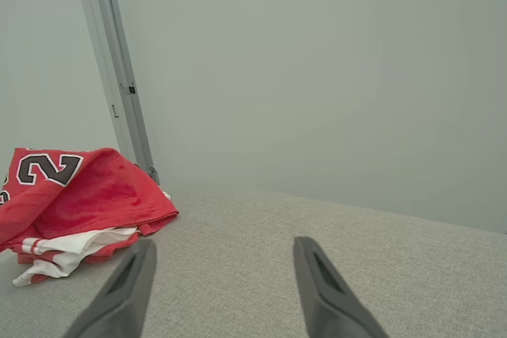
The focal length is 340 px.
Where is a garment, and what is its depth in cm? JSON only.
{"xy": [74, 193], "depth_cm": 42.3}
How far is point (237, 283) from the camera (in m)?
0.336
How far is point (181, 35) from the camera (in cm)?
85.5
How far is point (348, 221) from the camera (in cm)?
42.7
